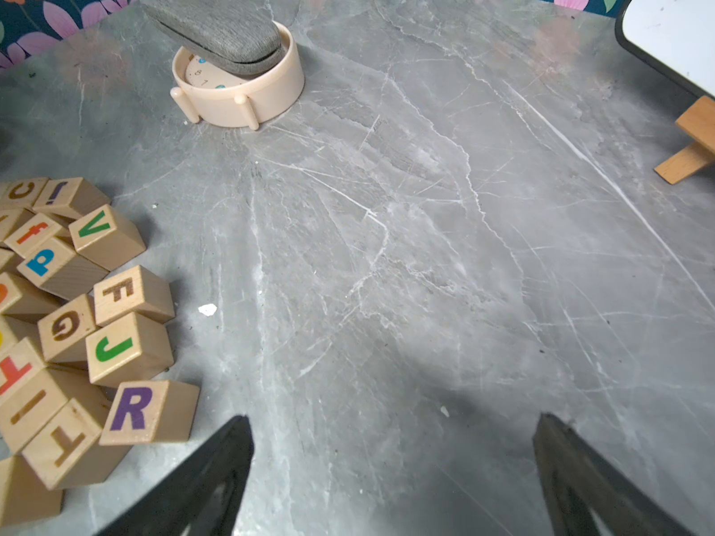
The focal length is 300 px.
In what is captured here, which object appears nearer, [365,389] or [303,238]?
[365,389]

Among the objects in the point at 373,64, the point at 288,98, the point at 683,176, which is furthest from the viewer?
the point at 373,64

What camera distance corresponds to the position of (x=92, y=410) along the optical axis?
7.18 inches

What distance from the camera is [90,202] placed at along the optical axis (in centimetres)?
27.2

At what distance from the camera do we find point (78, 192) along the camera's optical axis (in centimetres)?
26.2

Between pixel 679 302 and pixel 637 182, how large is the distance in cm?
9.9

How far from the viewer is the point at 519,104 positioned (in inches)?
11.12

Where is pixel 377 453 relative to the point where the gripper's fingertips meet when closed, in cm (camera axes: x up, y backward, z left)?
(-5.0, -7.7, -0.3)

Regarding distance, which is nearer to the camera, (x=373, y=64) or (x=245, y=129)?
(x=245, y=129)

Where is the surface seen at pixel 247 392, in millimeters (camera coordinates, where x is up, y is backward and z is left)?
(-73, -199, 68)

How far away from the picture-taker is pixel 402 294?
0.696ft

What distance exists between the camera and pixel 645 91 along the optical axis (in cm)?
27.0

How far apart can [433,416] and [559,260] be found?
13.7 cm

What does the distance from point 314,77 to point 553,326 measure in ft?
1.09

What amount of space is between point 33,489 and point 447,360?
0.760ft

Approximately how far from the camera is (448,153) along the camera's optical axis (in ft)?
0.87

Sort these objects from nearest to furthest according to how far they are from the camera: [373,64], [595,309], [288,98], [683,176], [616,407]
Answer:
1. [616,407]
2. [595,309]
3. [683,176]
4. [288,98]
5. [373,64]

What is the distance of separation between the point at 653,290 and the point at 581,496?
192mm

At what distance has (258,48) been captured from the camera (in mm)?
277

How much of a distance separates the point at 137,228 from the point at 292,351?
0.18m

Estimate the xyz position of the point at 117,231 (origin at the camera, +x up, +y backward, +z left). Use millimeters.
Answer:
(26, -239, 175)

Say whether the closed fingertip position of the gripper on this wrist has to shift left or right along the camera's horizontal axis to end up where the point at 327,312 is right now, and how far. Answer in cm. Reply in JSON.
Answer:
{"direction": "left", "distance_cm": 2.9}

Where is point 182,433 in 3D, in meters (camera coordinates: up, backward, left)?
(-0.089, -0.187, 0.100)

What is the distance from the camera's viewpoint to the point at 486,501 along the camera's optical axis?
155 millimetres

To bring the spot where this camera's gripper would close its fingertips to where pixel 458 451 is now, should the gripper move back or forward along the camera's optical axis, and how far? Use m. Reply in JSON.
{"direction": "forward", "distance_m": 0.071}

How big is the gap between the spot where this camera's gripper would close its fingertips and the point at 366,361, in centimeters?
10.0
